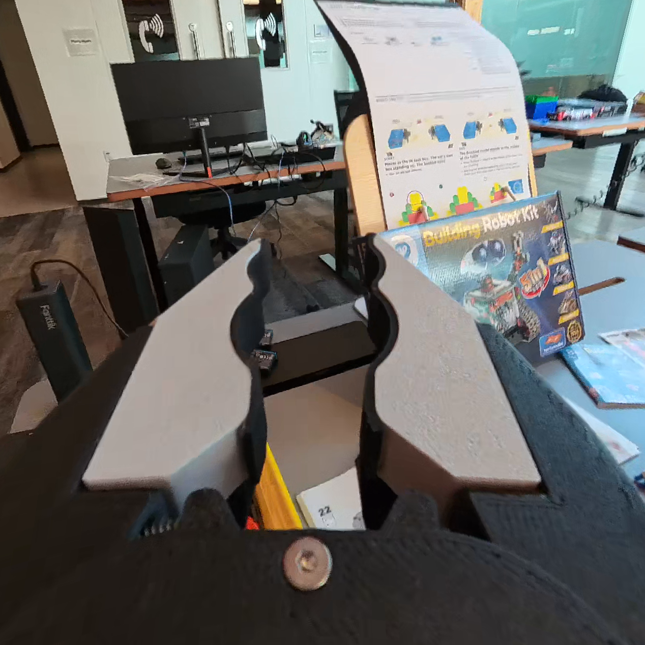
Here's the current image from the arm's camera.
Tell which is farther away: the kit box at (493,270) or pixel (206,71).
pixel (206,71)
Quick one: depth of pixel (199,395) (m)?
0.079 meters
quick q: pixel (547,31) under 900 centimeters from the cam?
yes
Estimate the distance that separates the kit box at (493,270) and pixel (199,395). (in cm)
52.5 centimeters
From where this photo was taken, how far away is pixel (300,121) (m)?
4.469 meters
